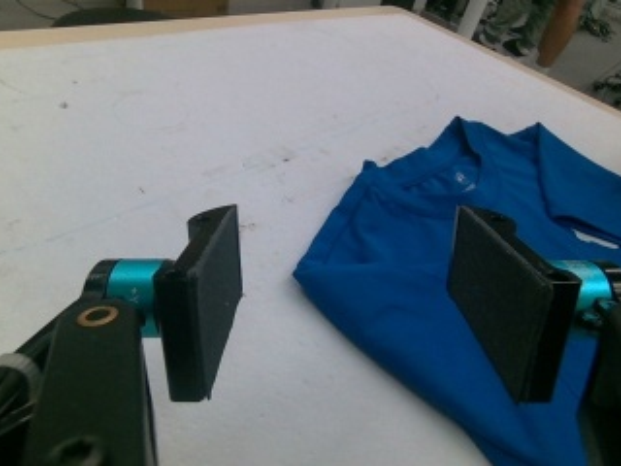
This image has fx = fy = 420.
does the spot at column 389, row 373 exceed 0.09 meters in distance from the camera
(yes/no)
Yes
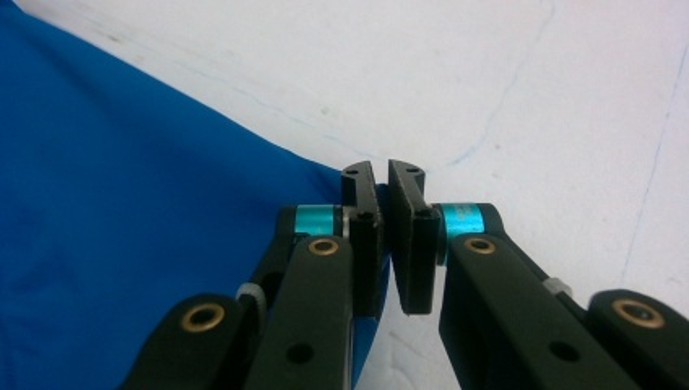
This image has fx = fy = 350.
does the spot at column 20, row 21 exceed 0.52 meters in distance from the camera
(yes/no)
No
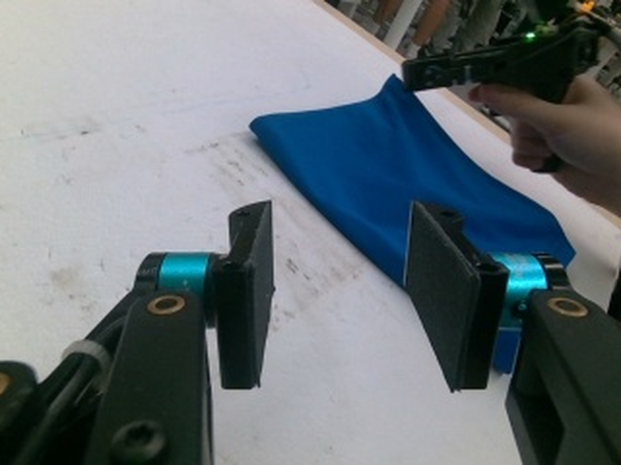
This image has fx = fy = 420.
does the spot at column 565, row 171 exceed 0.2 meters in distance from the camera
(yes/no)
Yes
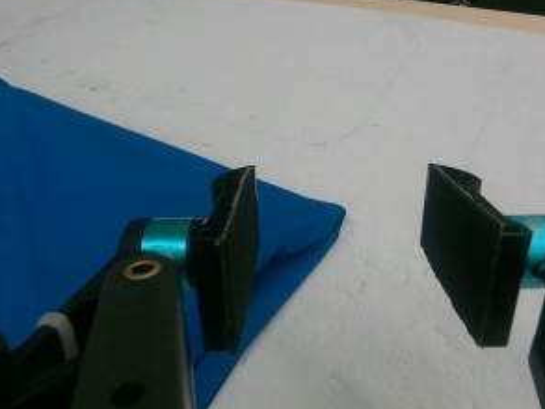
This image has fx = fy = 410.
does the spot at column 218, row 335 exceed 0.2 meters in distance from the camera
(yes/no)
No
